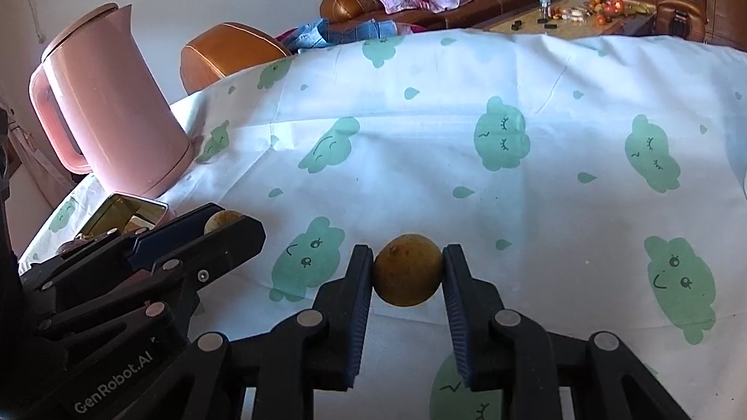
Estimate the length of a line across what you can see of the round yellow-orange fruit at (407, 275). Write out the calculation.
Physical span ≈ 2.5 cm
Endpoints: (407, 234), (407, 306)
Span in pixels = 306 − 234 = 72 px
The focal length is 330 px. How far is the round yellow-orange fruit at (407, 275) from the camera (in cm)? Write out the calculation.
Distance = focal length × physical span ÷ span in pixels = 330 × 2.5 ÷ 72 = 11.5 cm
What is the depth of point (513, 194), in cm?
20.2
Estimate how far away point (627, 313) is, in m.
0.120
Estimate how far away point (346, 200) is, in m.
0.231
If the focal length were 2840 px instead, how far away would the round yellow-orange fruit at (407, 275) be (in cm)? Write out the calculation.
Distance = focal length × physical span ÷ span in pixels = 2840 × 2.5 ÷ 72 = 98.6 cm
